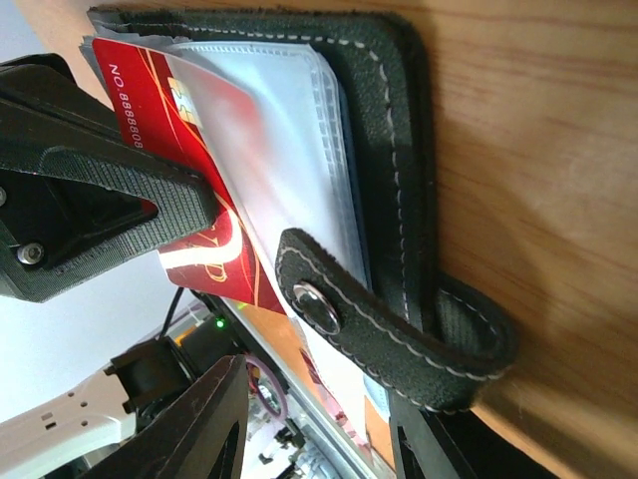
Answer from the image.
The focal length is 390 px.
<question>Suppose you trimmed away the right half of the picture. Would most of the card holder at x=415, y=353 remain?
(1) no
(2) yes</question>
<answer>1</answer>
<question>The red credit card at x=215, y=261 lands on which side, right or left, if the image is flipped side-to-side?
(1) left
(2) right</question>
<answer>2</answer>
